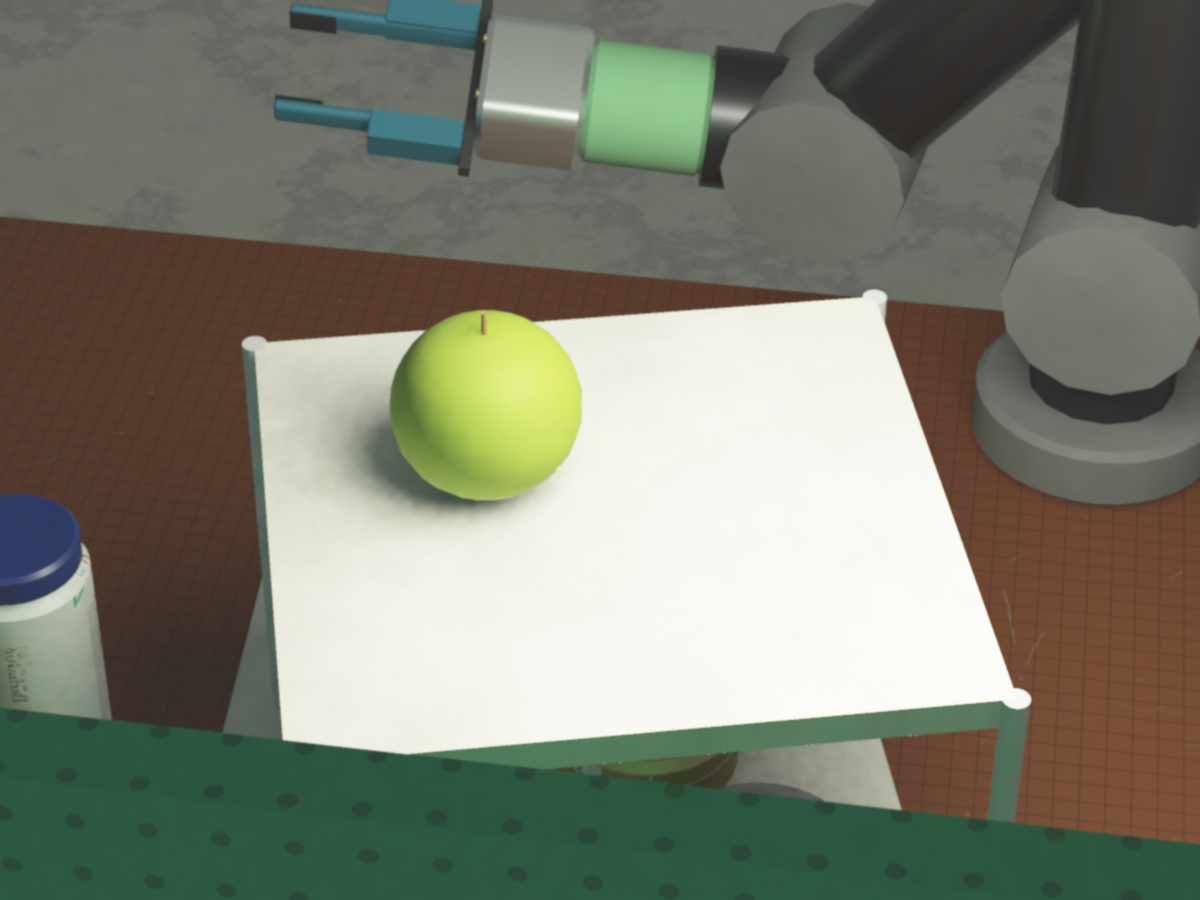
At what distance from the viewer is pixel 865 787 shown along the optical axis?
1345 millimetres

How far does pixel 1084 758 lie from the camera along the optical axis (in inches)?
54.45

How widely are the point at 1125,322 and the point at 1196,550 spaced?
128mm

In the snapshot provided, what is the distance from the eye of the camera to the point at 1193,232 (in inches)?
57.51

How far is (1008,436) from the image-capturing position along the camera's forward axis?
5.011 ft

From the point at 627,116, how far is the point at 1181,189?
30.1 cm

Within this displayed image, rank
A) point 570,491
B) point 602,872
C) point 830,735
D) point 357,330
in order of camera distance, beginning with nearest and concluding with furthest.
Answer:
1. point 602,872
2. point 830,735
3. point 570,491
4. point 357,330

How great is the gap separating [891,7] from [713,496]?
396 mm

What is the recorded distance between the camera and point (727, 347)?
127.3 cm

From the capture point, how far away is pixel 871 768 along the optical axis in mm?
1354

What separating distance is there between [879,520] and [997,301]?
1.836 metres

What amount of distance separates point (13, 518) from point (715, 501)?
312mm

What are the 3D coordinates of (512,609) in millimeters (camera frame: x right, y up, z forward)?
(-34, -61, 1141)

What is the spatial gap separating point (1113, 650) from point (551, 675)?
425 millimetres

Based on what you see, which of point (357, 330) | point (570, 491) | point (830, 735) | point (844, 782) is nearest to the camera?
point (830, 735)

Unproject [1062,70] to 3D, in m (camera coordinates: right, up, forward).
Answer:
(0.521, 0.428, 3.334)

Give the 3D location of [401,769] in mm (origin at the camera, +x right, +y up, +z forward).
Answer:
(-40, -65, 601)

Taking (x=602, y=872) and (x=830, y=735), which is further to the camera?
(x=830, y=735)

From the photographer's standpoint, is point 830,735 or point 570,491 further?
point 570,491

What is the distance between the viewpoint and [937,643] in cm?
112.7

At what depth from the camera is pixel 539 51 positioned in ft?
5.153

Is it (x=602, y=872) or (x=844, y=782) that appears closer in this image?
(x=602, y=872)

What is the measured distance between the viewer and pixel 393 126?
1.569 m
